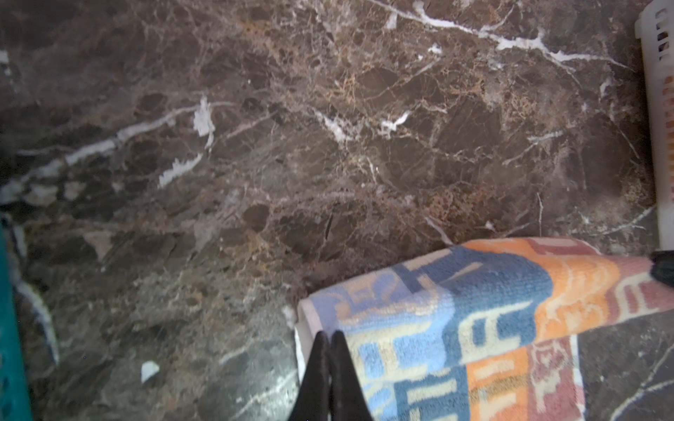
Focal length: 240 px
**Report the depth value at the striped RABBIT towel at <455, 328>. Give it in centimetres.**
Roughly 11.4 centimeters

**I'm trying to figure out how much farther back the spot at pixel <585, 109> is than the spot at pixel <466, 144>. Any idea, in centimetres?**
Roughly 3.9 centimeters

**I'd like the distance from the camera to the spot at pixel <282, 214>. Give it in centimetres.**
Roughly 15.9 centimeters

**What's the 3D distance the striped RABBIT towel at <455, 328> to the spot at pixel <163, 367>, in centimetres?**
Roughly 16.5 centimeters

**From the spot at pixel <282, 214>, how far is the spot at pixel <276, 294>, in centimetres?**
Roughly 4.9 centimeters

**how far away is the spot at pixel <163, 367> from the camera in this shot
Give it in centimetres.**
Roughly 14.0 centimeters

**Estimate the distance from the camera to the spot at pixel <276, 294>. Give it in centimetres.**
Roughly 15.7 centimeters

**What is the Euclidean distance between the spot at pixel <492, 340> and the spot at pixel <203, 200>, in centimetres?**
Roughly 17.8 centimeters

